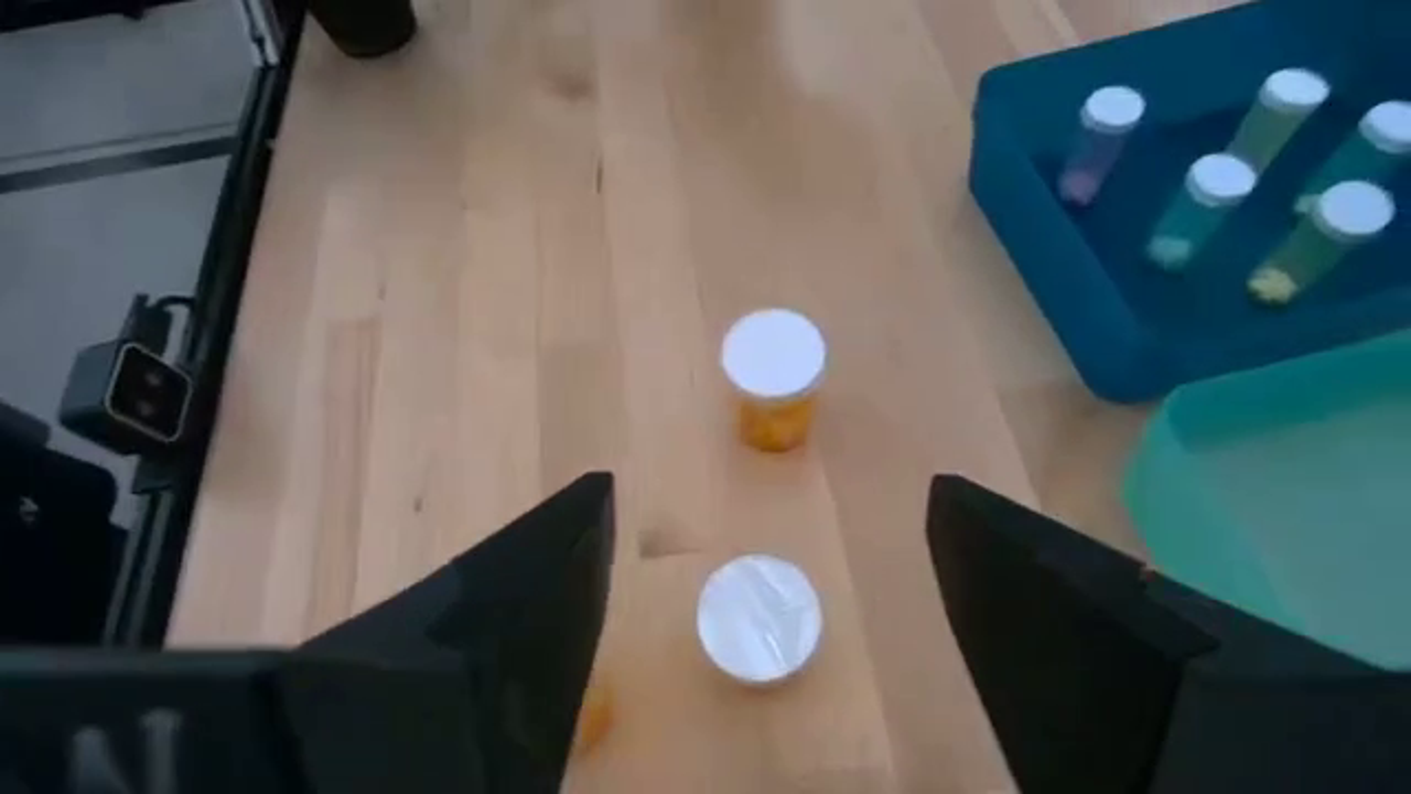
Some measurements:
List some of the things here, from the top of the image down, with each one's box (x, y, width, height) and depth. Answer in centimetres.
- dark blue plastic bin: [970, 0, 441, 401]; 30.7 cm
- small vial with white cap: [1228, 68, 101, 104]; 35.7 cm
- small vial with white cap: [1058, 86, 86, 119]; 36.3 cm
- small vial with white cap: [1146, 154, 111, 117]; 33.8 cm
- small vial with white cap: [1248, 181, 148, 123]; 32.2 cm
- small black camera: [60, 296, 134, 158]; 35.6 cm
- small vial with white cap: [721, 309, 106, 143]; 31.1 cm
- teal plastic bin: [1124, 331, 287, 339]; 32.7 cm
- small vial with white cap: [697, 554, 125, 132]; 25.9 cm

